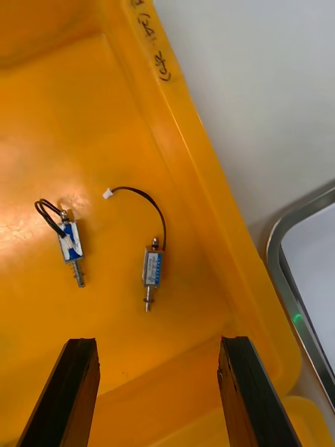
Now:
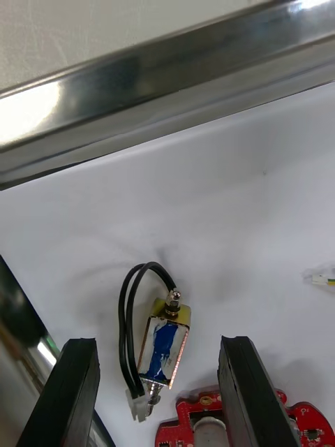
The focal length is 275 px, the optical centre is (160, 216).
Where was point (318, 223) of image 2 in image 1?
out of view
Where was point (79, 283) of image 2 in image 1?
[311, 264]
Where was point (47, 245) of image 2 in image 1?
[299, 249]
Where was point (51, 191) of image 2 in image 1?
[300, 226]
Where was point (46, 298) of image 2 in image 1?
[298, 273]
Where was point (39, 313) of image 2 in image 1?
[295, 281]
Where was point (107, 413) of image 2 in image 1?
[324, 336]
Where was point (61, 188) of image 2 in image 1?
[304, 224]
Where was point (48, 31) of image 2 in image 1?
[296, 171]
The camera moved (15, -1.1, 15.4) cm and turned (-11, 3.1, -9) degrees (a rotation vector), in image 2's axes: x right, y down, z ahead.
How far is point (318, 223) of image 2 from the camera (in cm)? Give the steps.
Match in image 1: out of view, so can't triangulate
Estimated depth ≈ 11.4 cm
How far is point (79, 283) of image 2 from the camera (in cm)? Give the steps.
Match in image 1: (311, 264)
Lens distortion: small
With the camera's turn undone = (311, 264) rotated by (11, -3.1, 9) degrees = (284, 231)
Shift in x = 284 − 79 = 205 px
Pixels from centre = 284 − 160 = 124 px
Depth = (focal length × move right − pixels from centre × move ahead) ÷ shift = (275 × 15 − 124 × 15.4) ÷ 205 = (4125 − 1909.6) ÷ 205 = 2215.4 ÷ 205 = 10.8 cm
